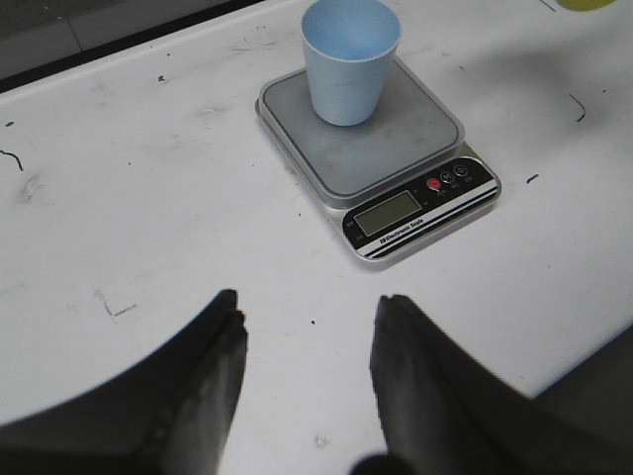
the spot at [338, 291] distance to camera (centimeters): 38.1
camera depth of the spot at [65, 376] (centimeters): 34.5
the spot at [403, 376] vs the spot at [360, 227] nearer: spot at [403, 376]
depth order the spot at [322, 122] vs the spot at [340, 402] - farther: spot at [322, 122]
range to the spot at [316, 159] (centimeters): 40.2
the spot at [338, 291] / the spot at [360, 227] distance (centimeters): 5.4
